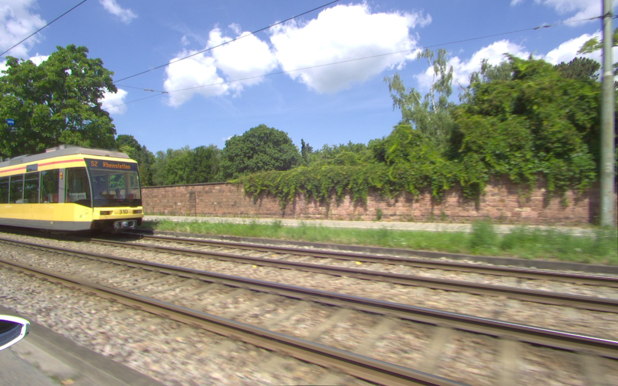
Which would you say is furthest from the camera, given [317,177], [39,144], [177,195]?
[39,144]

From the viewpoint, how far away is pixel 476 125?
12415mm

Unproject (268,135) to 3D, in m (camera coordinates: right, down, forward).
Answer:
(-9.08, -13.72, 70.82)

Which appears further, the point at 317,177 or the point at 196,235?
the point at 317,177

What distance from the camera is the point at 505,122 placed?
1234 centimetres

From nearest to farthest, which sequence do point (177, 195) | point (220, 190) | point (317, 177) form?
point (317, 177)
point (220, 190)
point (177, 195)

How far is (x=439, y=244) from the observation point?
7661mm

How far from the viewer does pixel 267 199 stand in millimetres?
17794

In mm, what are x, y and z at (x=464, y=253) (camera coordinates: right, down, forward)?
(3548, 1210, 7211)

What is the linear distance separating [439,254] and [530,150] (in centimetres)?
723

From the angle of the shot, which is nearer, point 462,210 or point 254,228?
point 254,228

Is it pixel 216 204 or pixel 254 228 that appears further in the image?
pixel 216 204

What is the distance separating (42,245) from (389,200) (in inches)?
513

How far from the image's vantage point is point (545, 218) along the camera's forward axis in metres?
11.6

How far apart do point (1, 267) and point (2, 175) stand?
11.7 m

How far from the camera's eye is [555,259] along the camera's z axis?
6.51 m

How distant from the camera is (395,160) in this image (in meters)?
14.3

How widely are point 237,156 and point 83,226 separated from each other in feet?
214

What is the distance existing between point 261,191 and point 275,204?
1160mm

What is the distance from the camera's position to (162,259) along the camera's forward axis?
8201mm

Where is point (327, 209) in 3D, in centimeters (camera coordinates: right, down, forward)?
(91, 50, 1586)

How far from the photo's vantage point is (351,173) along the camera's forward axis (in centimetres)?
1505

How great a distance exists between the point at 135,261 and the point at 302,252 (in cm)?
402
